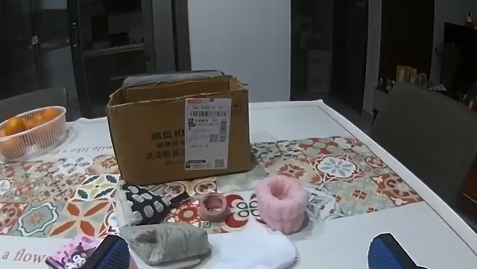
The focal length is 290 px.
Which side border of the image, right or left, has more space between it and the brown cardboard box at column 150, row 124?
right

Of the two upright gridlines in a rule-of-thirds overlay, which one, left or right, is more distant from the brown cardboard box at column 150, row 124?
right

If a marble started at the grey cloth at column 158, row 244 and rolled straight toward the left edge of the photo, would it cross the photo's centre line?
no

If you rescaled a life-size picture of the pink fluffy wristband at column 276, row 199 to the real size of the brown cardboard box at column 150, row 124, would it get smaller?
no

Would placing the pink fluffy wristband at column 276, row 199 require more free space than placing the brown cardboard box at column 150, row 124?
no

